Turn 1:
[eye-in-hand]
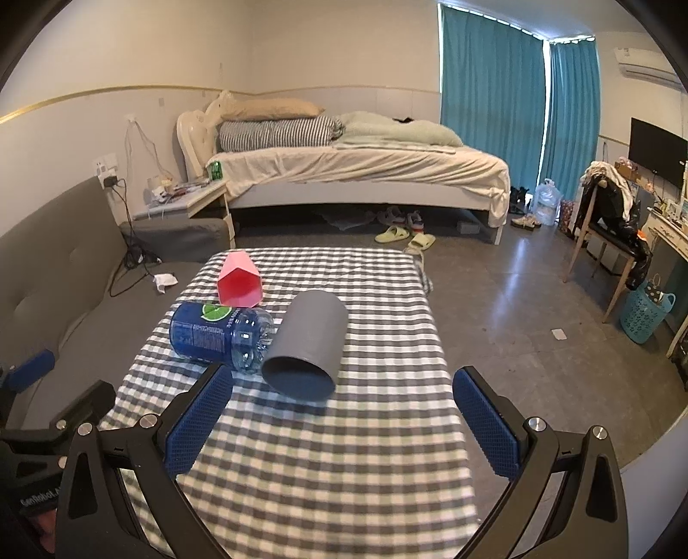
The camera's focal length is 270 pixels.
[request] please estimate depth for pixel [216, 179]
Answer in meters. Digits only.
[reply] 1.35
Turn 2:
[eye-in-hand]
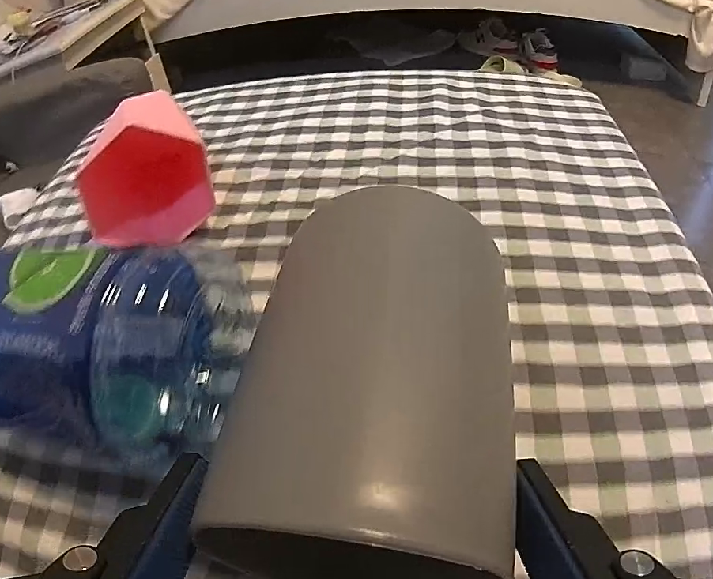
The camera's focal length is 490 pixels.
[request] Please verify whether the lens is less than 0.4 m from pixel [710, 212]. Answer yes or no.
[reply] No
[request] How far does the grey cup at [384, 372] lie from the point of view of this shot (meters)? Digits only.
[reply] 0.09
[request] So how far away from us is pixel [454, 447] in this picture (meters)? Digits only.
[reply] 0.08
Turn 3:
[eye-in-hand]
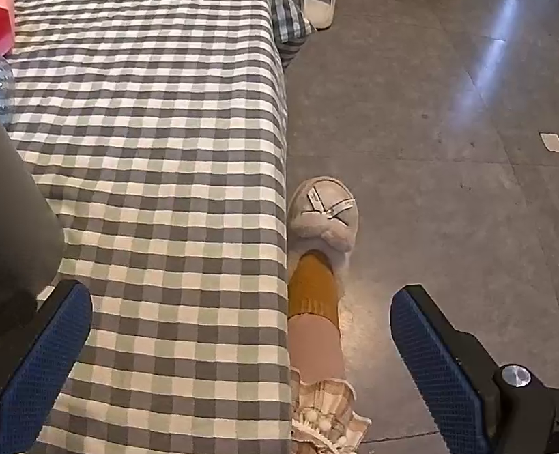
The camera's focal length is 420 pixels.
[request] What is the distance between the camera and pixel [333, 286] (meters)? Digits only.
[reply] 0.65
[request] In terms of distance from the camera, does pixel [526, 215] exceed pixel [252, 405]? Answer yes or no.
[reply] Yes
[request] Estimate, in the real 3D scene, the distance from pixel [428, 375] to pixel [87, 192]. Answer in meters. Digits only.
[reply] 0.22
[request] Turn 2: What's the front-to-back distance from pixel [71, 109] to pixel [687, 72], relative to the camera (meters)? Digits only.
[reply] 0.59
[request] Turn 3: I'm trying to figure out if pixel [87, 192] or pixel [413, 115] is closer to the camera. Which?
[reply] pixel [87, 192]
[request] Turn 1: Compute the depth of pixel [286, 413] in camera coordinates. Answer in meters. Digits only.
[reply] 0.23
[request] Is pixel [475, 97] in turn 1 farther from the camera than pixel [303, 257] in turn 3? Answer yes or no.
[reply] Yes
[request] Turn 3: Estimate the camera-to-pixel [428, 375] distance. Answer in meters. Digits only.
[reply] 0.09
